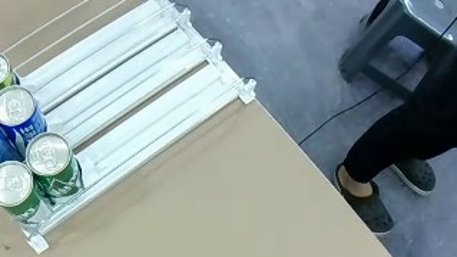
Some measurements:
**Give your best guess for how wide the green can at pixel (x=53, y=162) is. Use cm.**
5 cm

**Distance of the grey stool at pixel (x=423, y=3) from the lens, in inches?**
54 in

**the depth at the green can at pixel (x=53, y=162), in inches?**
22 in

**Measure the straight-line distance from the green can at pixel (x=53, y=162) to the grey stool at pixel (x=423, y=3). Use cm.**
133 cm

